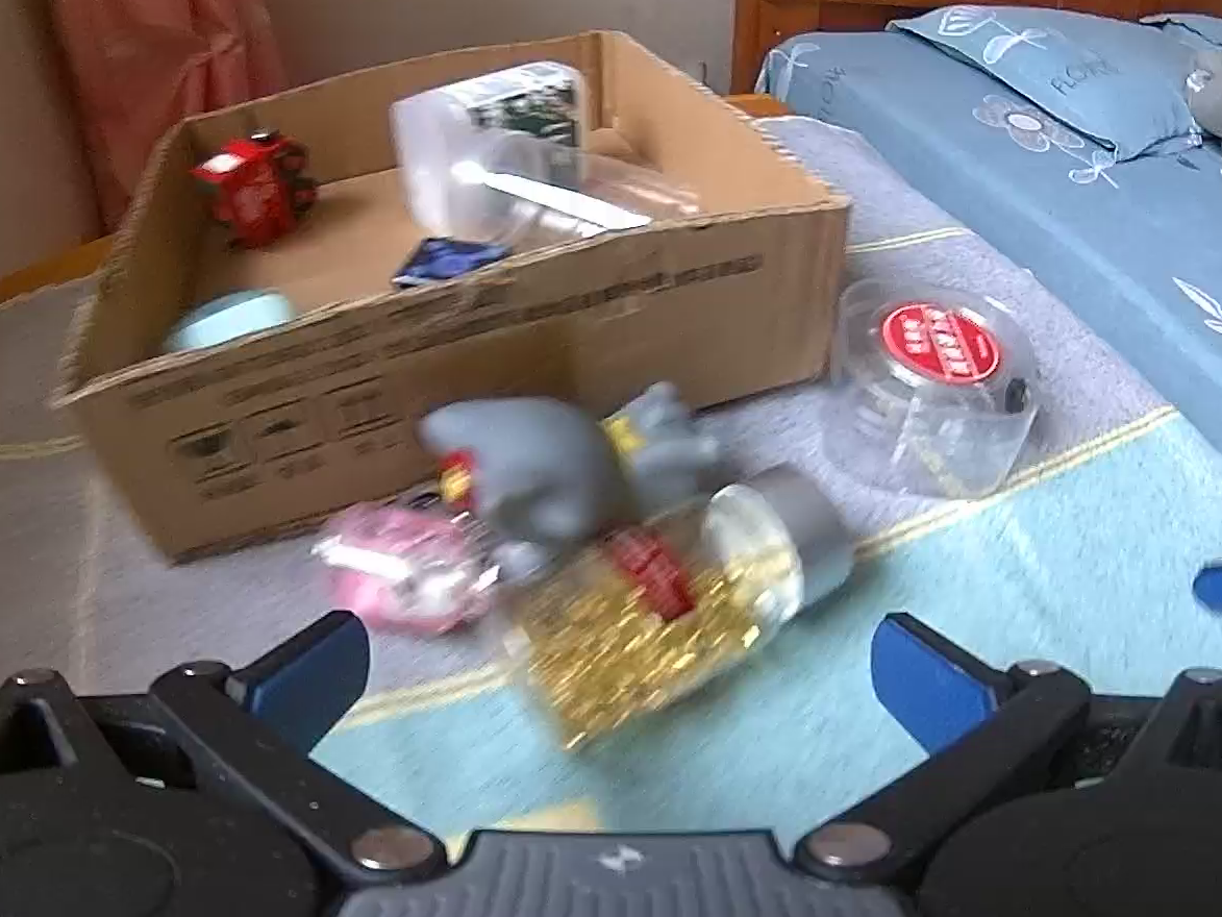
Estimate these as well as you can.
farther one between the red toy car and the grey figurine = red toy car
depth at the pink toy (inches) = 7.9
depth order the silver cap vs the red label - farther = red label
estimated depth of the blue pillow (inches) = 31.9
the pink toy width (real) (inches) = 1.4
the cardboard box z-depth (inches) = 8.6
